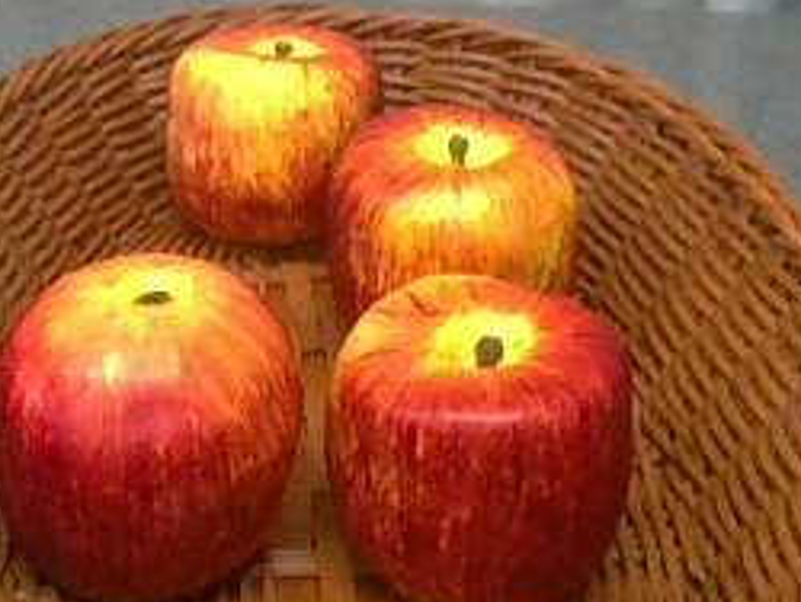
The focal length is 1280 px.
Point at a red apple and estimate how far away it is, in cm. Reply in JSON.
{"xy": [267, 97], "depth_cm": 37.9}
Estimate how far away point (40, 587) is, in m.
0.278
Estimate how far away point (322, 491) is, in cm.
30.8
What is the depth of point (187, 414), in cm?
25.1
